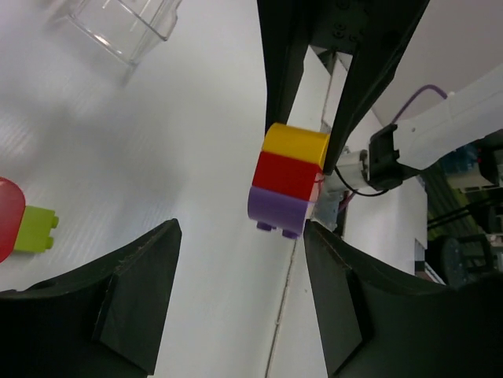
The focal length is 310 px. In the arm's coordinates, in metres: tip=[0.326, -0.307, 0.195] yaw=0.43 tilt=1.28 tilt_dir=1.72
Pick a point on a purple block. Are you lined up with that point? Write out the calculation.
Purple block: at (273, 209)
Where the gripper would land, going straight down: (108, 254)
Error right in the image ~ 0.021 m
Error up in the image ~ 0.011 m
Image right, in the arm's axes = (cos(yaw), sin(yaw)) = (cos(0.43), sin(0.43)) = (0.909, 0.417)
Image up, in the arm's axes = (-sin(yaw), cos(yaw)) = (-0.417, 0.909)
Move = error right * image right + error up * image up = 0.021 * (0.909, 0.417) + 0.011 * (-0.417, 0.909) = (0.015, 0.019) m
Goal = tip + move = (0.326, -0.307) + (0.015, 0.019) = (0.341, -0.288) m
Length of the move = sqrt(0.015**2 + 0.019**2) = 0.024 m
Lined up (within 0.02 m)? 0.024 >= 0.02, so no
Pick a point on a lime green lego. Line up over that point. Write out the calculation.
Lime green lego: at (34, 239)
Where the gripper would land, going straight down: (108, 254)
Error right in the image ~ -0.063 m
Error up in the image ~ 0.005 m
Image right, in the arm's axes = (cos(yaw), sin(yaw)) = (cos(0.43), sin(0.43)) = (0.909, 0.417)
Image up, in the arm's axes = (-sin(yaw), cos(yaw)) = (-0.417, 0.909)
Move = error right * image right + error up * image up = -0.063 * (0.909, 0.417) + 0.005 * (-0.417, 0.909) = (-0.059, -0.022) m
Goal = tip + move = (0.326, -0.307) + (-0.059, -0.022) = (0.267, -0.329) m
Length of the move = sqrt((-0.059)**2 + (-0.022)**2) = 0.063 m
Lined up before moving (within 0.02 m)? 0.063 >= 0.02, so no
